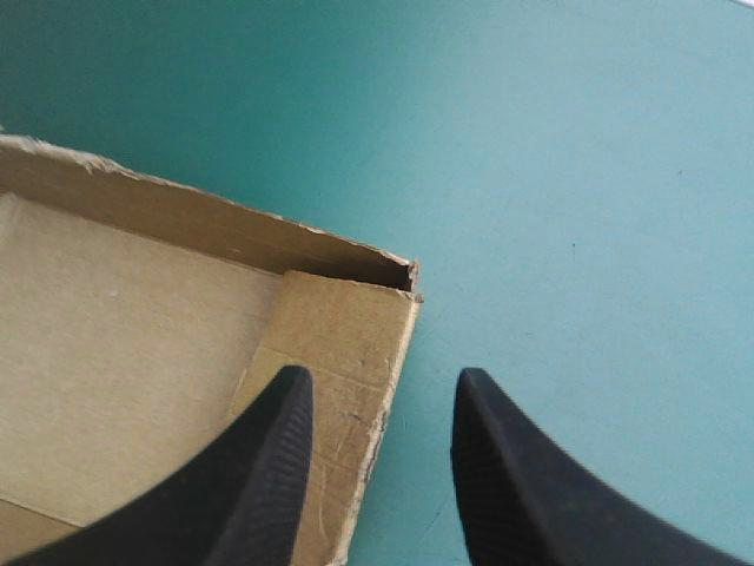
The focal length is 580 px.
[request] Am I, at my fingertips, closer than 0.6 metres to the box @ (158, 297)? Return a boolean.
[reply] true
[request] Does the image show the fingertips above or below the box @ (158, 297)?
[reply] below
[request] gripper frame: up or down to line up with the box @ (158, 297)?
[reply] down
